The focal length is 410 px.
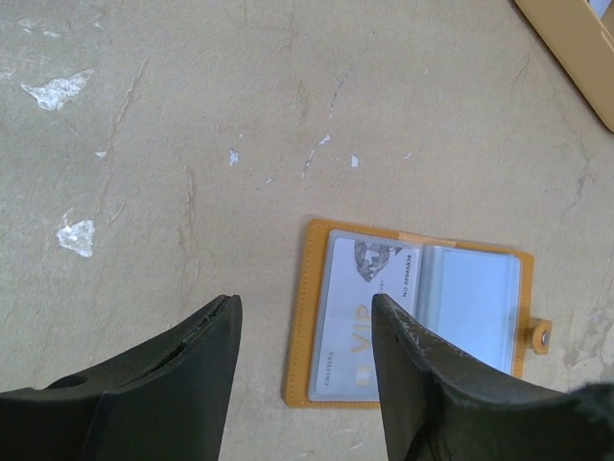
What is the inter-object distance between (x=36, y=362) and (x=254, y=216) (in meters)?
0.12

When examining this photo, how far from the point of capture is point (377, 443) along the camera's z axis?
240mm

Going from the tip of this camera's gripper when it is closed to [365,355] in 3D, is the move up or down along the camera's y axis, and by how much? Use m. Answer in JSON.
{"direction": "down", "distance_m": 0.044}

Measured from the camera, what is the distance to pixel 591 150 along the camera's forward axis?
0.30 meters

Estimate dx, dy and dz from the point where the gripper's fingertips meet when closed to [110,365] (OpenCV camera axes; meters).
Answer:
(-0.039, 0.001, -0.064)

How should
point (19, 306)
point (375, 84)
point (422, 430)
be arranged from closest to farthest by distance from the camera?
point (422, 430), point (19, 306), point (375, 84)

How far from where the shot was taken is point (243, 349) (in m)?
0.22

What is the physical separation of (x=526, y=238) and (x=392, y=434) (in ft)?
0.75

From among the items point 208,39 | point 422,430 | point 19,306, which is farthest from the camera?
point 208,39

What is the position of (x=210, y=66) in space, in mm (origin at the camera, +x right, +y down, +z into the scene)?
(-51, -87, 223)

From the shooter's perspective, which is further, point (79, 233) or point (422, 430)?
point (79, 233)

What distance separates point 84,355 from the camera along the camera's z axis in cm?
19.8

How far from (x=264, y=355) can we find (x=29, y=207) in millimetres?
134

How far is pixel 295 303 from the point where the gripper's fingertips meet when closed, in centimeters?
8.3

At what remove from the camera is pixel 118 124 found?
208 mm

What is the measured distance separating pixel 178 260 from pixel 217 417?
11.2cm

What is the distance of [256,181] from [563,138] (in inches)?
9.19

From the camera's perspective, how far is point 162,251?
0.21 metres

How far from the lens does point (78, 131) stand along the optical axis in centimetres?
20.3

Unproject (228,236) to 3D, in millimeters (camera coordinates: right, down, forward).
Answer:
(-41, 3, 221)

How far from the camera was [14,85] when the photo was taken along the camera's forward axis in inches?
7.71

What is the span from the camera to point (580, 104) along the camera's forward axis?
0.30m

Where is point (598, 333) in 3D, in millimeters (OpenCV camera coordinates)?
(221, 78, 299)

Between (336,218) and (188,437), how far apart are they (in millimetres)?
164

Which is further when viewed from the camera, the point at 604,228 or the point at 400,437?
the point at 604,228

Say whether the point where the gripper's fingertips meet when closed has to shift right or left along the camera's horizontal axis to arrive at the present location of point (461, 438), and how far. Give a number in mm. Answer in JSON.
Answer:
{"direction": "right", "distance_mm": 21}

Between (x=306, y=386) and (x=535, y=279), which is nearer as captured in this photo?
(x=306, y=386)
